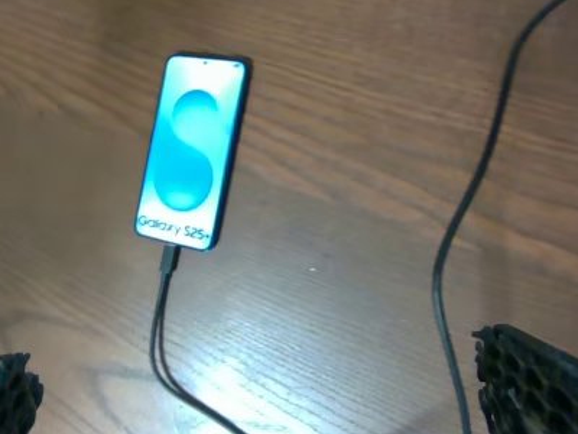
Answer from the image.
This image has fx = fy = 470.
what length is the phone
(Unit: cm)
15.7
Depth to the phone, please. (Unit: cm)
38.6
